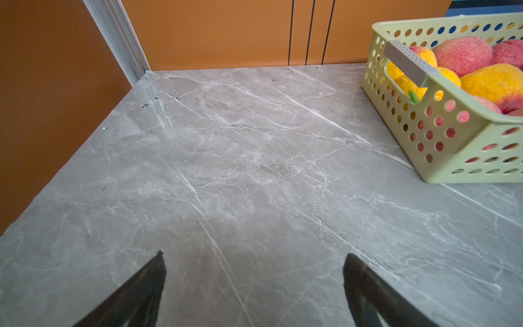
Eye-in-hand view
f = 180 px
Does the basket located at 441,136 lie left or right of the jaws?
Right.
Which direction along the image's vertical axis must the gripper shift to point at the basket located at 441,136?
Up.
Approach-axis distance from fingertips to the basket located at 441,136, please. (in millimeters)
92 millimeters.
